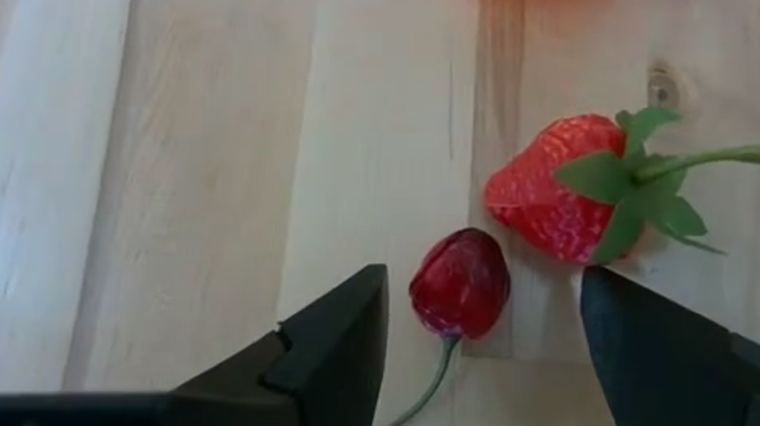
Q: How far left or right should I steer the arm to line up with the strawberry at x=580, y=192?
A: Right by 17 mm
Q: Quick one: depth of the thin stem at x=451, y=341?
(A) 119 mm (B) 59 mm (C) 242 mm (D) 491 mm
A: A
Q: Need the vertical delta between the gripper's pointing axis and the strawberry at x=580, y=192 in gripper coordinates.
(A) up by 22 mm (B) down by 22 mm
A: A
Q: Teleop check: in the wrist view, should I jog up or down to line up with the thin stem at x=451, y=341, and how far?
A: Down by 17 mm
